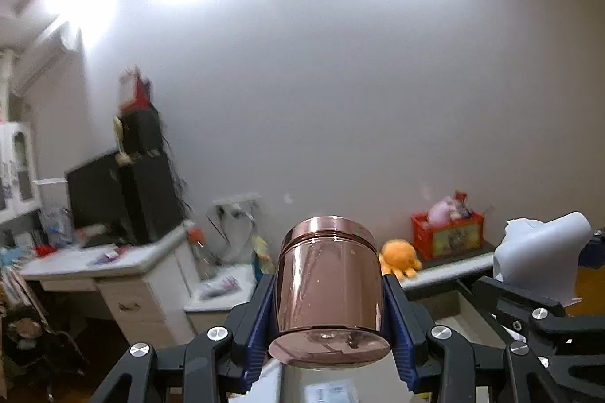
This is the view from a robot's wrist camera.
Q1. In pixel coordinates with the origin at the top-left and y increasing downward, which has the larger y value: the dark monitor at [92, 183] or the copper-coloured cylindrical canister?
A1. the copper-coloured cylindrical canister

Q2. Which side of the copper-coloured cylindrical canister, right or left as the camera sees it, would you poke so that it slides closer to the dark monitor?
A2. right

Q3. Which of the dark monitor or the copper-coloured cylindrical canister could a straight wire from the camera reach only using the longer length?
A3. the dark monitor

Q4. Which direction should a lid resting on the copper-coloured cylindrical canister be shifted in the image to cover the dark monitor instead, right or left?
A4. left

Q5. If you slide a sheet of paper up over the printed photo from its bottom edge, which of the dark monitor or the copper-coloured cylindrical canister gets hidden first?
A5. the copper-coloured cylindrical canister

